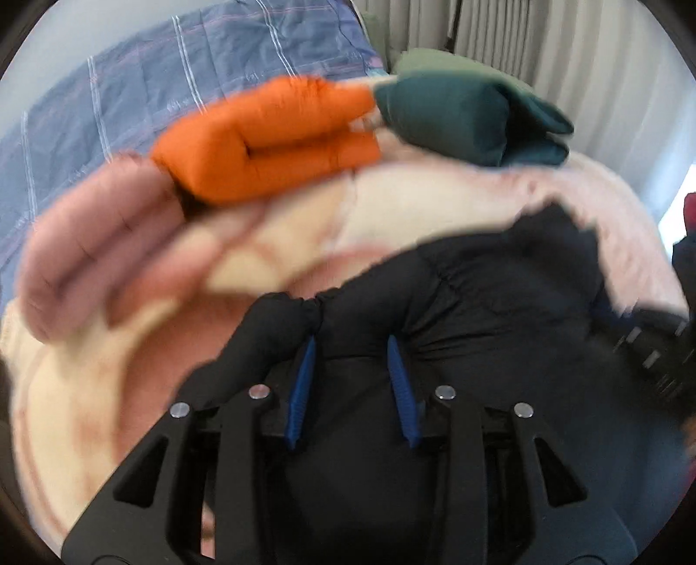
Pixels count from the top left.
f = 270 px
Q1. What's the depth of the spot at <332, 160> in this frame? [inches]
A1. 9.6 in

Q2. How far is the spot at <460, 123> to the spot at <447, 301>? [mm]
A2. 234 mm

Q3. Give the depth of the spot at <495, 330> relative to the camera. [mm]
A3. 116 mm

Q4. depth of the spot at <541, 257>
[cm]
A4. 13.3 cm

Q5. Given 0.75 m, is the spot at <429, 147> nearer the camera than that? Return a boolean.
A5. True

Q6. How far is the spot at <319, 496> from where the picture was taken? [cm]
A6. 7.3 cm

